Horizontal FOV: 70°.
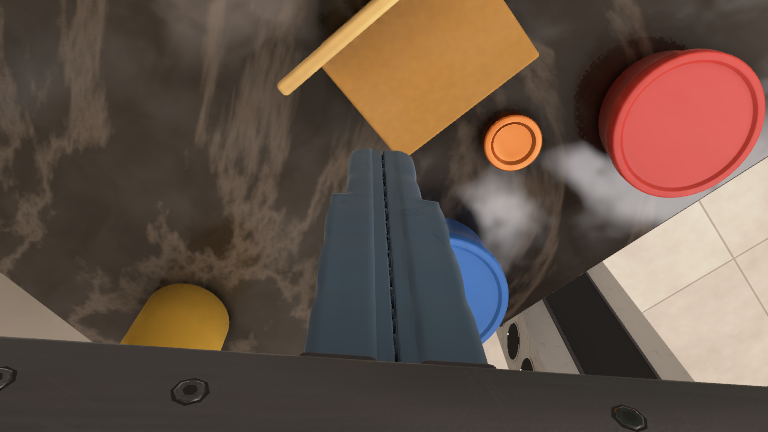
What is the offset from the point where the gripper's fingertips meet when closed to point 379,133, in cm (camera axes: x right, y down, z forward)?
(-0.1, -3.5, 11.5)

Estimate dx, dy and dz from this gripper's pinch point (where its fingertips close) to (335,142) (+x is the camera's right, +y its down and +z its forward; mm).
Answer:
(-32, -37, 169)

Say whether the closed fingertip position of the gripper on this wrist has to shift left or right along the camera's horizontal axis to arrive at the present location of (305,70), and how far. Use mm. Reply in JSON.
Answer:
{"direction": "left", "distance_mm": 28}

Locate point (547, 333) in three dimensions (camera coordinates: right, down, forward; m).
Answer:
(0.243, 0.175, 0.811)

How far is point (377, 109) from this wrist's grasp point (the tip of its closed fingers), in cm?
11.9

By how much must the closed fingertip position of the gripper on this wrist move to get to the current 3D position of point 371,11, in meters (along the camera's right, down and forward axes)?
(-0.003, -0.060, -0.011)

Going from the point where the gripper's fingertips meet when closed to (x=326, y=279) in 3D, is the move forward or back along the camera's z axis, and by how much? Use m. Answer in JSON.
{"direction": "back", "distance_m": 0.090}

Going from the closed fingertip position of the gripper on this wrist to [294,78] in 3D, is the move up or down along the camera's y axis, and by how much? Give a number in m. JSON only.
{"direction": "up", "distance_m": 0.038}

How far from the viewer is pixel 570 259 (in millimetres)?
422

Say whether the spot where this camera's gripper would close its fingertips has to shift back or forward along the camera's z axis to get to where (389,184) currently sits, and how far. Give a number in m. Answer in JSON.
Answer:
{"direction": "back", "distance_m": 0.036}

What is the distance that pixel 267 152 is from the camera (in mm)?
378

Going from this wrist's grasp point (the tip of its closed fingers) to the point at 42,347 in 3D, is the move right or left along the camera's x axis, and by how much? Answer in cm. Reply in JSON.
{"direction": "left", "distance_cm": 4.5}

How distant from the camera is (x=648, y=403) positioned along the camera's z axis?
77 mm

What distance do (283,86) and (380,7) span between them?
0.047 m

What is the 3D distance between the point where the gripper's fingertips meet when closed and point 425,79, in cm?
12.3

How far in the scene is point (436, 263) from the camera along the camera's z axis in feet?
0.421

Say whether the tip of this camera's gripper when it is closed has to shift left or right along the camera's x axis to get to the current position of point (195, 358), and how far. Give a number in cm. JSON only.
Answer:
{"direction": "left", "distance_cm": 2.4}

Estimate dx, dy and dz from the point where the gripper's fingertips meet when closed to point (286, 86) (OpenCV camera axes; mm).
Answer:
(-35, -35, 0)
